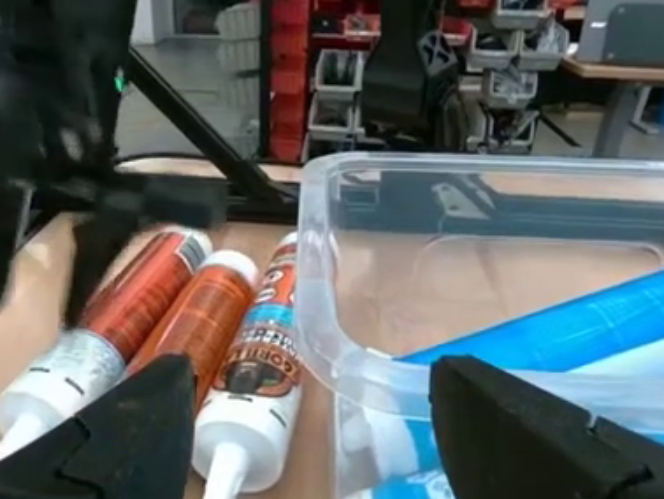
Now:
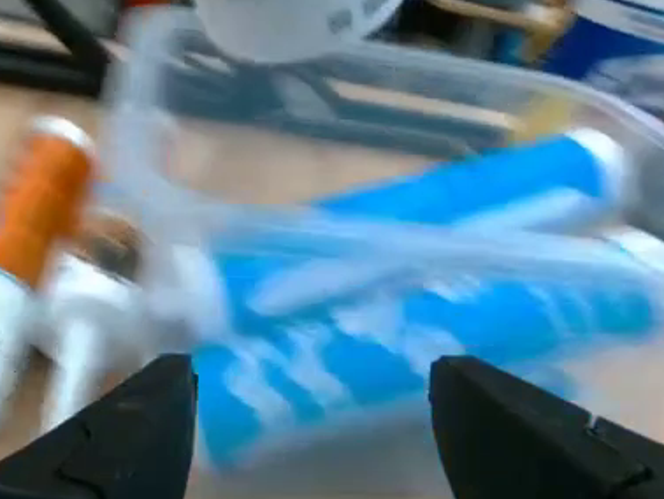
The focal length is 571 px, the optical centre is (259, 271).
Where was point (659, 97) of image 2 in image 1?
out of view
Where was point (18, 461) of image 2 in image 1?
on the gripper
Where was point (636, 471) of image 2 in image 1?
on the gripper
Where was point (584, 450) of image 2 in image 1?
on the gripper
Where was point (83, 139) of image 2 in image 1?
[254, 267]
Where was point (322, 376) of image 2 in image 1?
out of view
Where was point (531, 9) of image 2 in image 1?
out of view
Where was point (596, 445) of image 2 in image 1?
on the gripper
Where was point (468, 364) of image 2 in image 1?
on the gripper
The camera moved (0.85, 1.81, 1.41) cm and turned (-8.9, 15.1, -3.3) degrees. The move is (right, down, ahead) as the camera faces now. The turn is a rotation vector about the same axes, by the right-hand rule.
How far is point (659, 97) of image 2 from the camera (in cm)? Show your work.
Same point in image 1: out of view, so can't triangulate
Depth ≈ 42.3 cm
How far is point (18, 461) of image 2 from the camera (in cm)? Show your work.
Same point in image 1: it moves with the camera, so can't triangulate
Depth ≈ 6.2 cm
